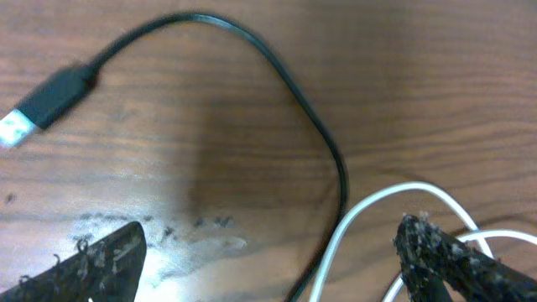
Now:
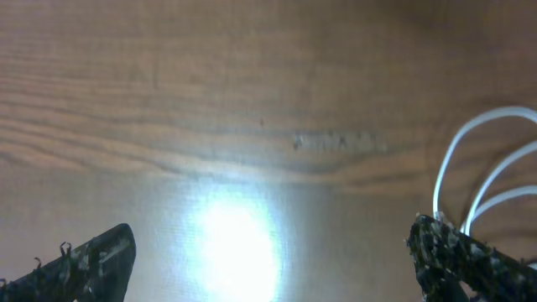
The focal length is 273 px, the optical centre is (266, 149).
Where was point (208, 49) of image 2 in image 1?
out of view
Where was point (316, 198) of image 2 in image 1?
out of view
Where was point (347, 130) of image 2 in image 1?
[180, 205]
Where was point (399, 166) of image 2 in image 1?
[268, 266]
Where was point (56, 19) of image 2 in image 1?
out of view
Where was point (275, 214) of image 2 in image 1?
out of view
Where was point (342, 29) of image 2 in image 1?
[172, 39]
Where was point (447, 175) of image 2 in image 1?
[340, 277]
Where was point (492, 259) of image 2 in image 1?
on the gripper
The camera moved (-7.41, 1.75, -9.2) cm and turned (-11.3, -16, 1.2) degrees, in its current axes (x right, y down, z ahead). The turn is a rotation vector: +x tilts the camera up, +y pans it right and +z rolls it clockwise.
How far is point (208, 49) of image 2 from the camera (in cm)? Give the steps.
Same point in image 1: out of view, so can't triangulate
Estimated depth ≈ 23.9 cm
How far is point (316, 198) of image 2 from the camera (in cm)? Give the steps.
Same point in image 1: out of view, so can't triangulate
Estimated depth ≈ 25.2 cm
